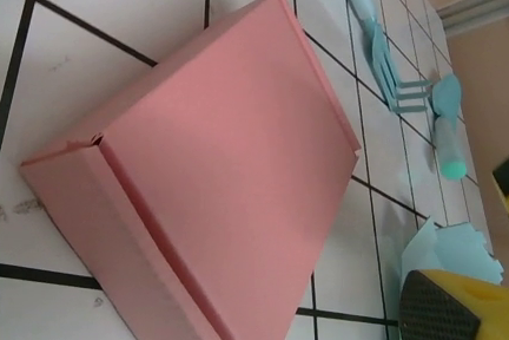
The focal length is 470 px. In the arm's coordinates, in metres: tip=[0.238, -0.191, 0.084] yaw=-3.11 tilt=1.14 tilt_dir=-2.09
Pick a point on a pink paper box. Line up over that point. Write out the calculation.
Pink paper box: at (196, 191)
Spot straight below the gripper: (4, 302)
Error right in the picture ≈ 0.038 m
Error up in the picture ≈ 0.035 m
Picture right, in the arm's axes = (cos(yaw), sin(yaw)) = (cos(-3.11), sin(-3.11)) = (-1.000, -0.032)
Picture up, in the arm's axes = (-sin(yaw), cos(yaw)) = (0.032, -1.000)
Move = error right × picture right + error up × picture up = 0.038 × (-1.000, -0.032) + 0.035 × (0.032, -1.000) = (-0.037, -0.036) m
New position = tip + move = (0.238, -0.191) + (-0.037, -0.036) = (0.201, -0.227) m
Length of the move = √((-0.037)² + (-0.036)²) = 0.052 m
Already lined up (within 0.02 m)? 0.052 ≥ 0.02, so no
